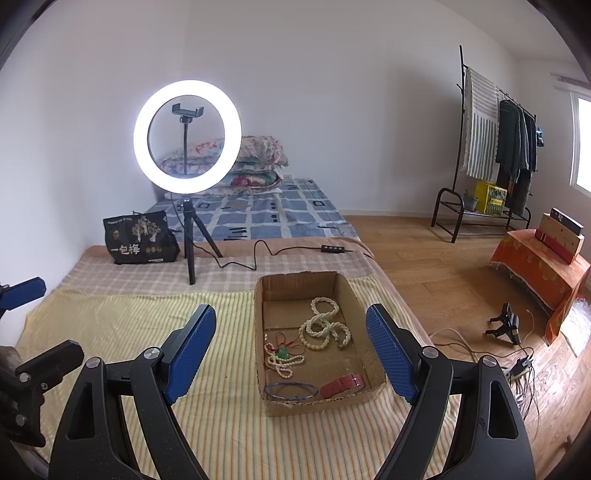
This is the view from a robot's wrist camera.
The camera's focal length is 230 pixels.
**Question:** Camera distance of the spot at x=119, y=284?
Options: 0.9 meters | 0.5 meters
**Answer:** 0.5 meters

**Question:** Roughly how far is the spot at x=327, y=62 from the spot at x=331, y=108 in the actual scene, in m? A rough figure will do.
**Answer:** 0.4 meters.

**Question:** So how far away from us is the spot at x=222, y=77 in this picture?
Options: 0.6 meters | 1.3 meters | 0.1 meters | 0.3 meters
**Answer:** 1.3 meters

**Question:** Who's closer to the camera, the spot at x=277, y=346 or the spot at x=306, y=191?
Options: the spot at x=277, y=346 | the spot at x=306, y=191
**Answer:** the spot at x=277, y=346

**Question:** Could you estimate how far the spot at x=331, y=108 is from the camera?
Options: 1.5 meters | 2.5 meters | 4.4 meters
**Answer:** 1.5 meters

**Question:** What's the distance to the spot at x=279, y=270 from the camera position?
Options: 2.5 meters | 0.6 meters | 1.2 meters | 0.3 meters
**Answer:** 0.6 meters

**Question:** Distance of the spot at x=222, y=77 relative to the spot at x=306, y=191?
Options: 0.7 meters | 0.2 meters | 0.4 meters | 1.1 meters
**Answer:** 1.1 meters

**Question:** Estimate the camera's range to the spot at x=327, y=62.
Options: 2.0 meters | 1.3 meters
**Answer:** 1.3 meters

